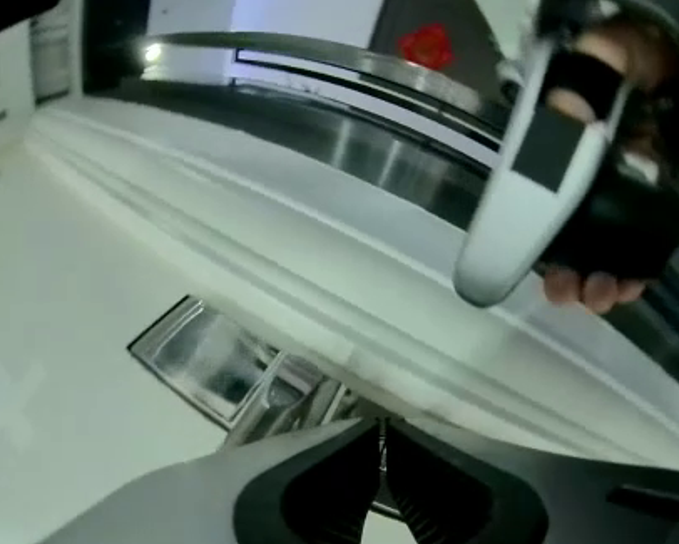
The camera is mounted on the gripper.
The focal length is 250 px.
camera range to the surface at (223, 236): 222 mm
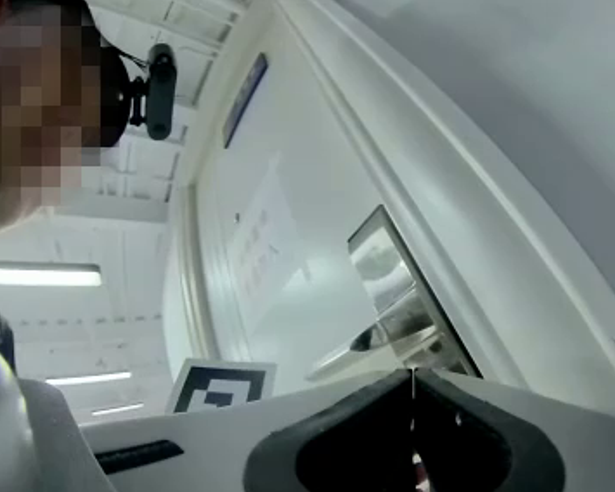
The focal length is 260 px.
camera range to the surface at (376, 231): 281 mm
